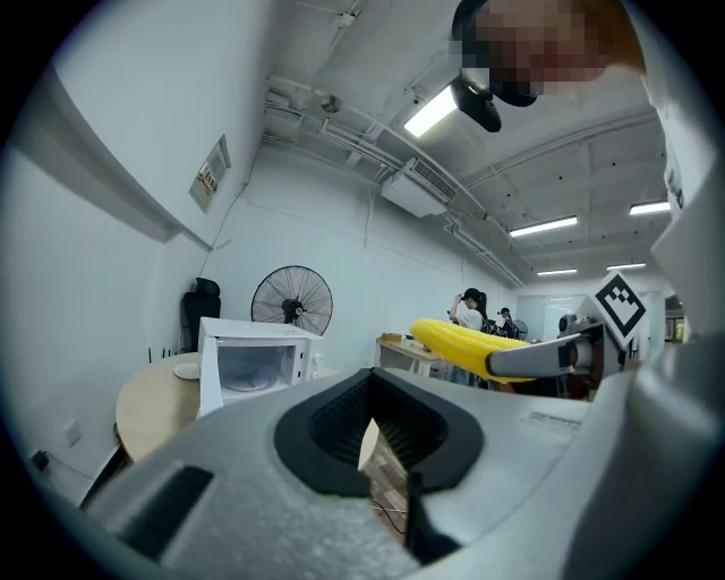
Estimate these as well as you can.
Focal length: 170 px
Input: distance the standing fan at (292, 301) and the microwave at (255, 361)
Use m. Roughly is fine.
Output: about 0.8 meters
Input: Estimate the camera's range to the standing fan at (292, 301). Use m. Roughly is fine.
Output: about 1.4 meters
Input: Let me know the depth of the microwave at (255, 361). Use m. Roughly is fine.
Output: about 0.7 meters
